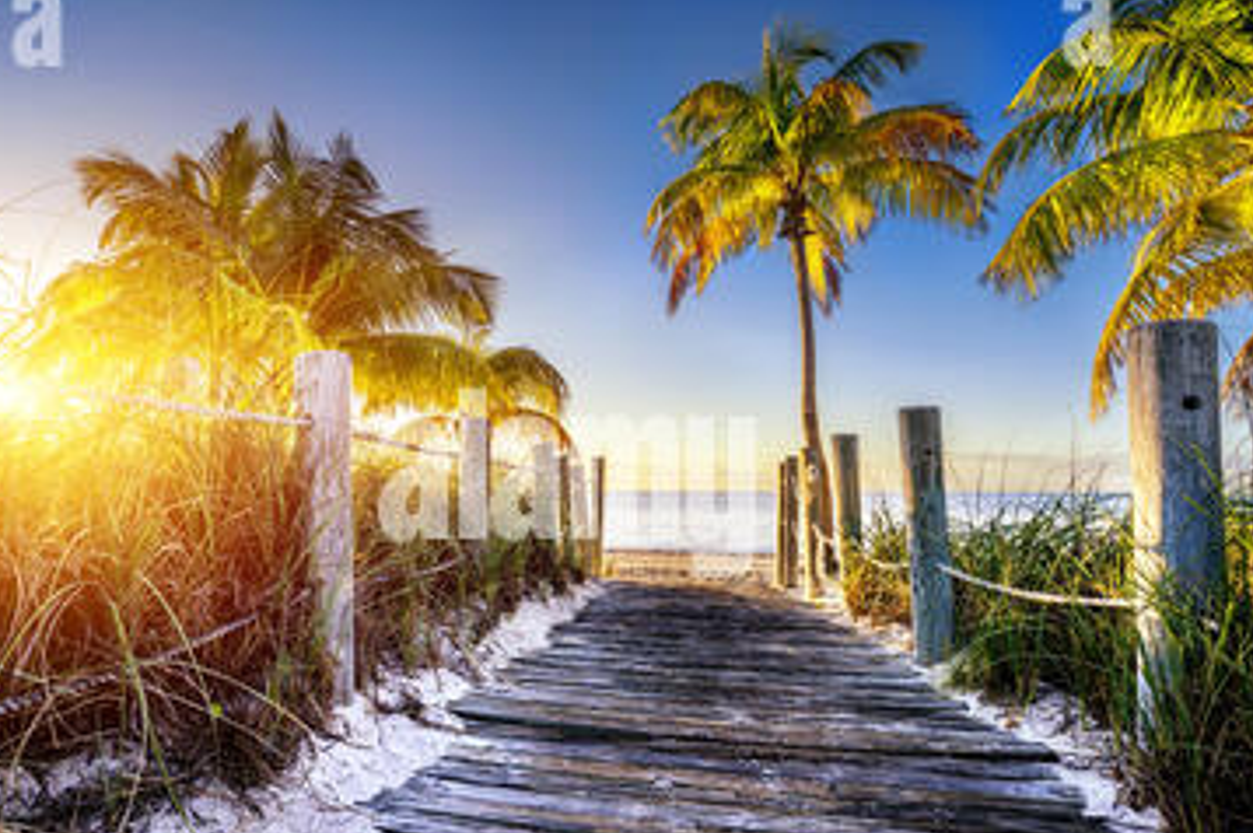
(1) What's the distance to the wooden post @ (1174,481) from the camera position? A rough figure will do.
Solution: Roughly 100 inches
